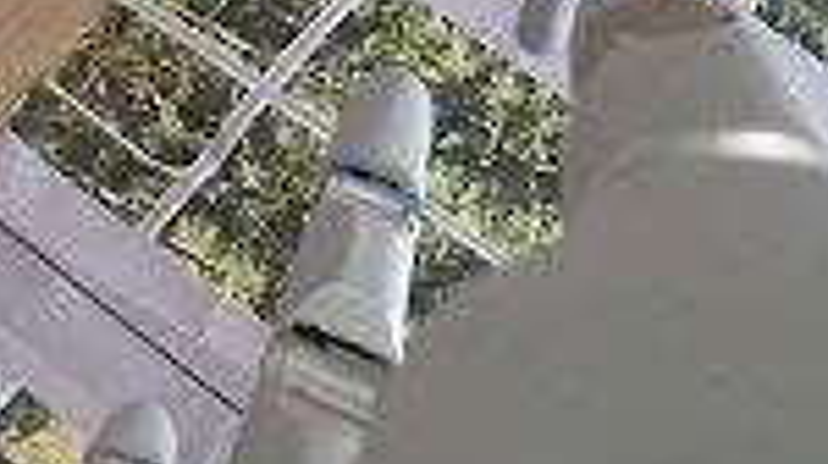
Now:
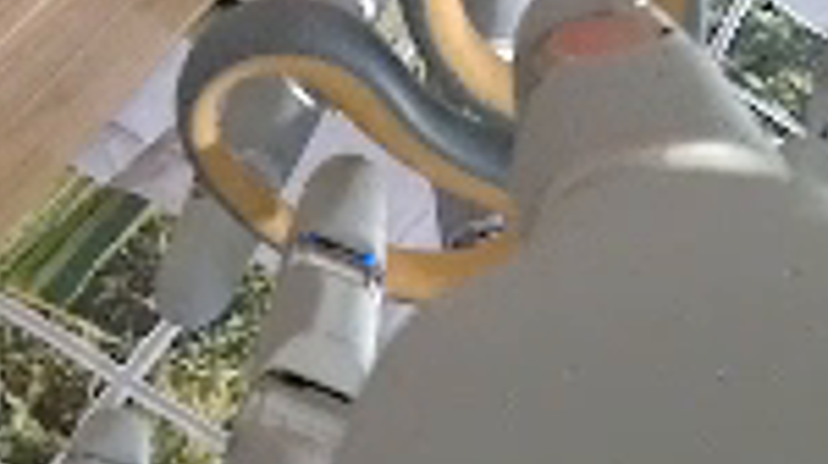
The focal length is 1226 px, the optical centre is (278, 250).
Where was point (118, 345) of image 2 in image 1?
[259, 54]
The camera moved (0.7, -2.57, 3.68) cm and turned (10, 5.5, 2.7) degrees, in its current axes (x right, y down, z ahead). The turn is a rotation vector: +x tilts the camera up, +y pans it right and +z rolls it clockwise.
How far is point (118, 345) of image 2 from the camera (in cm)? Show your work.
Same point in image 1: (259, 54)
Lens distortion: small, but non-square pixels can throw off triangulation
Depth ≈ 68.3 cm
